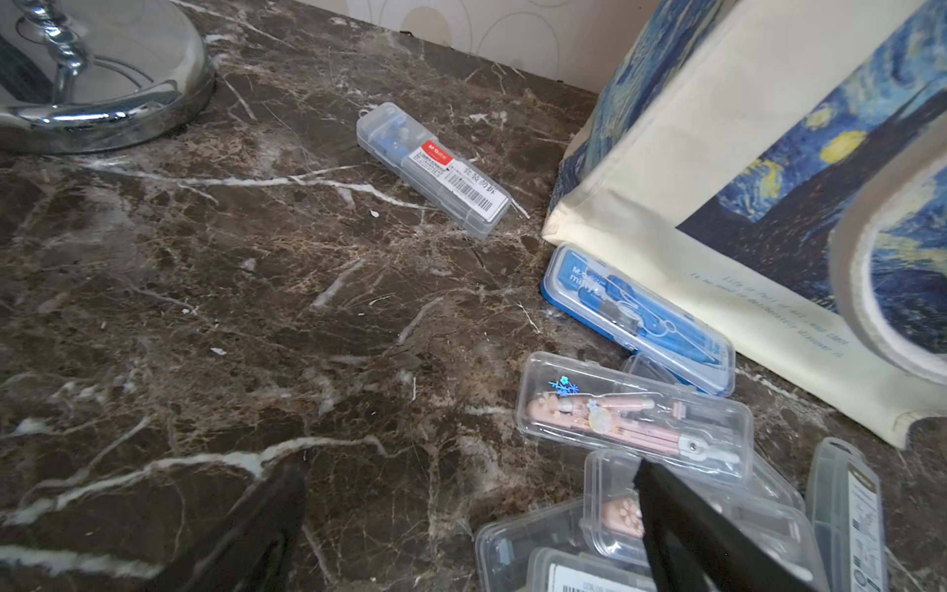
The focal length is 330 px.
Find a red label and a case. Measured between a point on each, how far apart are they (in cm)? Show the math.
Red label: at (432, 149), depth ≈ 25.4 cm
Case: at (455, 186), depth ≈ 24.5 cm
Gap in the image plane ≈ 3.5 cm
Depth gap = 25.4 − 24.5 = 0.9 cm
Total distance = √(gap in the image plane² + depth gap²) = √(3.5² + 0.9²) = 3.6 cm
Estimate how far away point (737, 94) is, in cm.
15.6
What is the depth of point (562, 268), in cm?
24.5
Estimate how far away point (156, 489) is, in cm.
14.3
